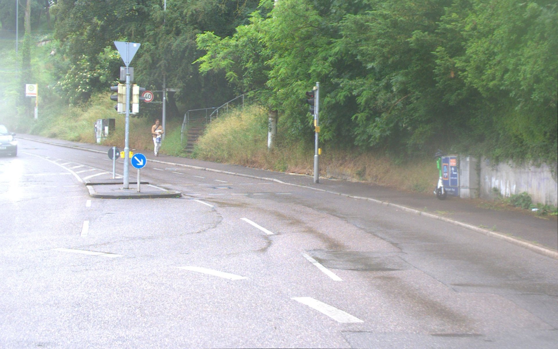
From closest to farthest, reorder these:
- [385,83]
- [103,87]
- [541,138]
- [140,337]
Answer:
[140,337], [541,138], [385,83], [103,87]

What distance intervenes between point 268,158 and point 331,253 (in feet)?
84.9

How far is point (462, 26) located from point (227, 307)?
12.8m

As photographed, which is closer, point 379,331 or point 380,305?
point 379,331

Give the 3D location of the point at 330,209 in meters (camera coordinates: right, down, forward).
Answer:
(1.26, 0.90, 23.27)

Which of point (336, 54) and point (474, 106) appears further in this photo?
point (336, 54)

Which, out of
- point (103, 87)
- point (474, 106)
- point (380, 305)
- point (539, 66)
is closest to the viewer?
point (380, 305)

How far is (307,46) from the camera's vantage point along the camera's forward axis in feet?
117

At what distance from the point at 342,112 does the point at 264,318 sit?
24.4 meters

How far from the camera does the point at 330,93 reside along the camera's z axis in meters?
35.1

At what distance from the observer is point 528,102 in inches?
872

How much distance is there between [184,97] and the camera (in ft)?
186

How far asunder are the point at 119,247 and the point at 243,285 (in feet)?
14.4

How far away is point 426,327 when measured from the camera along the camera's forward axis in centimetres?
902

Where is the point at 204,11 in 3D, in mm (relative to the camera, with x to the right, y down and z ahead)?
(-3616, -7921, 49743)

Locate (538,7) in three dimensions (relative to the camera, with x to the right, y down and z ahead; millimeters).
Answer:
(4557, -2825, 17392)

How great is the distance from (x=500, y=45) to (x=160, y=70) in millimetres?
31677

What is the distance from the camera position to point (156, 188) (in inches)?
1163

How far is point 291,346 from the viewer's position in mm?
8069

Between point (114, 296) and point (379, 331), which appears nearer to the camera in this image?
point (379, 331)

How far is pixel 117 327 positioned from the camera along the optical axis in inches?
357

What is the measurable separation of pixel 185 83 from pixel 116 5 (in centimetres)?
610

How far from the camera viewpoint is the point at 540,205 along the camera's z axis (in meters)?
22.2
